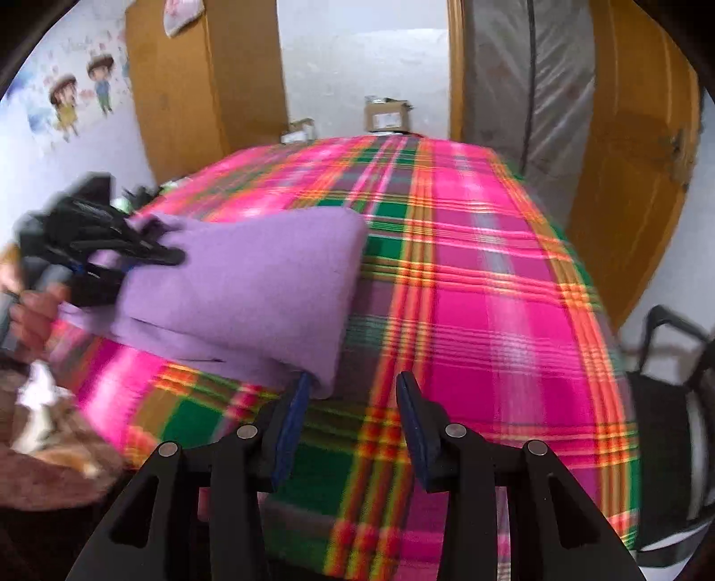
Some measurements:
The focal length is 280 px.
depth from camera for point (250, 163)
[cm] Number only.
54.6
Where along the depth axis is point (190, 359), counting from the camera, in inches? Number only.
6.3
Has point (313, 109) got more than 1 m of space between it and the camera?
yes
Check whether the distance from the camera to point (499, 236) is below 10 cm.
no
